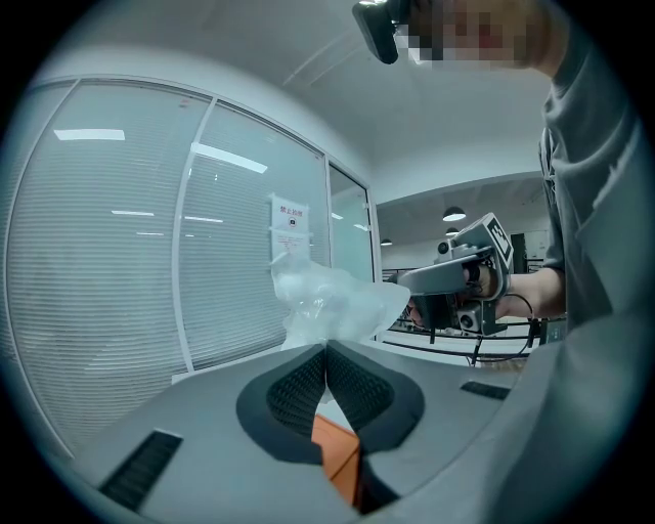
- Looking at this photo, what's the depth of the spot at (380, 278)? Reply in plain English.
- 2.064 meters, roughly.
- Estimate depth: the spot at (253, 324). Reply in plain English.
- 0.814 meters.
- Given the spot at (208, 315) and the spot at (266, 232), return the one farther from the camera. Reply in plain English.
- The more distant is the spot at (266, 232).
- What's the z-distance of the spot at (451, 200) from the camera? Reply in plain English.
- The spot at (451, 200) sits about 3.738 meters away.
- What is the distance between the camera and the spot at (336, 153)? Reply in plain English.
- About 1.522 meters.
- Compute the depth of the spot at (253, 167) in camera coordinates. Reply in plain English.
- The camera is 0.851 meters from the spot at (253, 167).
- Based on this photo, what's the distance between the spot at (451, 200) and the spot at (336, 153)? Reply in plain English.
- roughly 4.326 meters
